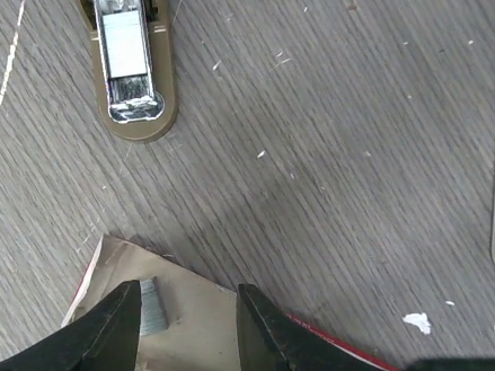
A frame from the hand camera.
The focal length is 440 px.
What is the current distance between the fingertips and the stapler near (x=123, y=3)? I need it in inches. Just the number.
3.7
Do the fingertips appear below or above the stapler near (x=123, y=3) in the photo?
below
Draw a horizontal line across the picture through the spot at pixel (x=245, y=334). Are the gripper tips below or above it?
above
